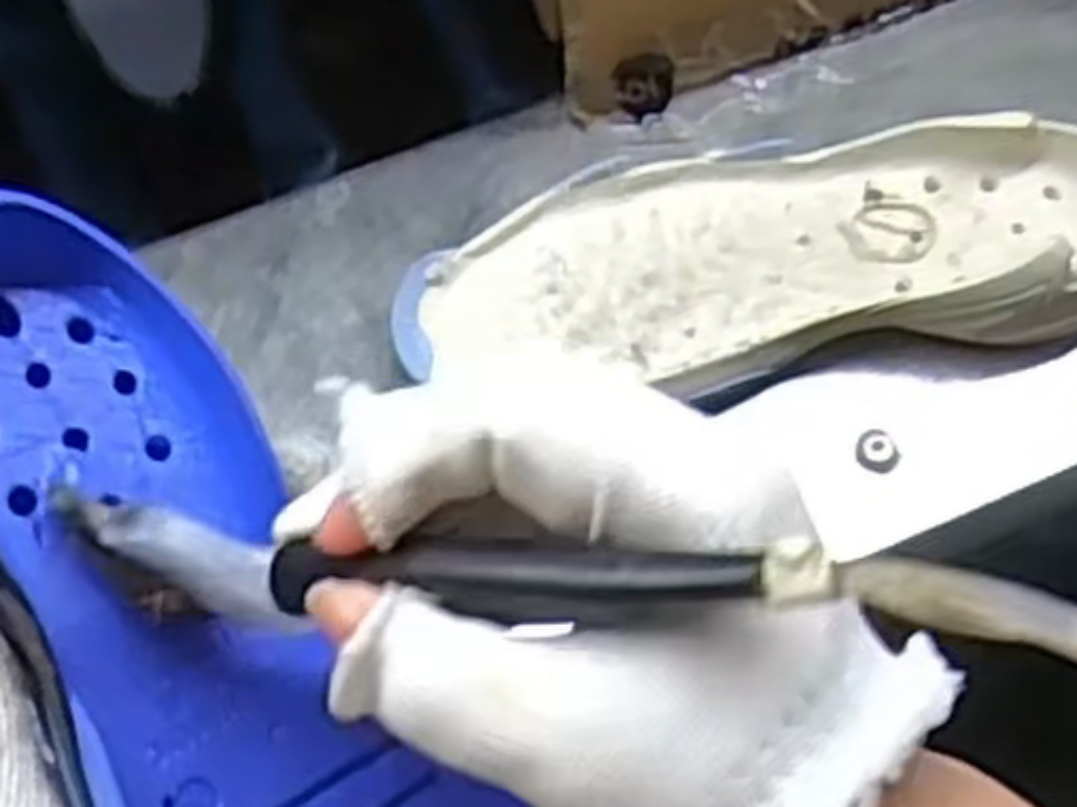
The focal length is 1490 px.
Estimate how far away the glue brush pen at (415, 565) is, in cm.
28.2
